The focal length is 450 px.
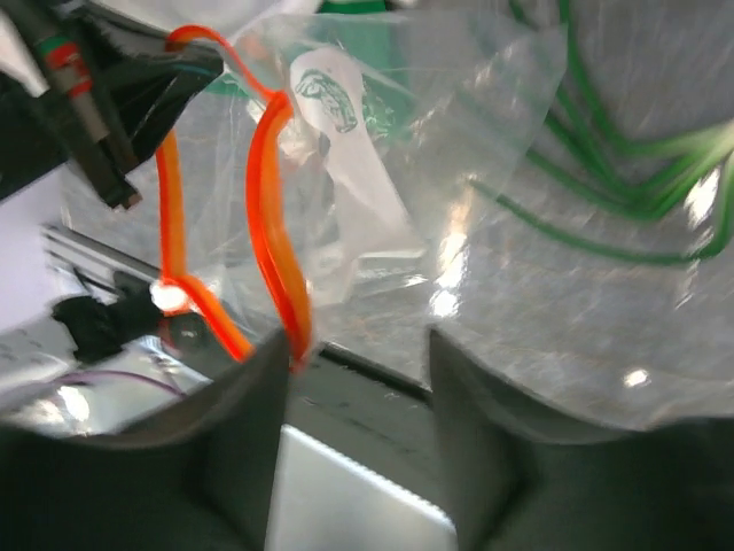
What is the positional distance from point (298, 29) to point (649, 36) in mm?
225

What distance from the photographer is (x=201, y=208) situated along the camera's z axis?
1.711 feet

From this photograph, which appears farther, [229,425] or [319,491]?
[319,491]

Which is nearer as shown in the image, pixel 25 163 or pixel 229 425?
pixel 229 425

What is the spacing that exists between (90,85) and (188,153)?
370mm

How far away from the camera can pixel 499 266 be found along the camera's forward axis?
13.65 inches

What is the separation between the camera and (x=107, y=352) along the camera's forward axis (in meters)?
0.539

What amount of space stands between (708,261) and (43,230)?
912 millimetres

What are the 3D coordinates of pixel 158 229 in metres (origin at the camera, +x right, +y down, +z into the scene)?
(-0.269, -0.062, 0.584)

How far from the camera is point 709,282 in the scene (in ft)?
0.906

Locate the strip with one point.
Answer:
[275,218]

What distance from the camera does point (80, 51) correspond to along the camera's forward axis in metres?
0.147

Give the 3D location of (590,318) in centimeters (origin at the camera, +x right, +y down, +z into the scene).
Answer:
(16.2, 3.0, 32.1)

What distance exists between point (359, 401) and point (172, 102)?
0.337 m

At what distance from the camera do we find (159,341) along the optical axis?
0.657 m

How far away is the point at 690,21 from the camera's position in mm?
246

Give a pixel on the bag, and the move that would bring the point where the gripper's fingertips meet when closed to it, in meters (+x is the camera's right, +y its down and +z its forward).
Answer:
[476,126], offset (0.083, -0.130, 0.177)

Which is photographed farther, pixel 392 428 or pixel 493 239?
pixel 392 428

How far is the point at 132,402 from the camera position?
2.524 feet
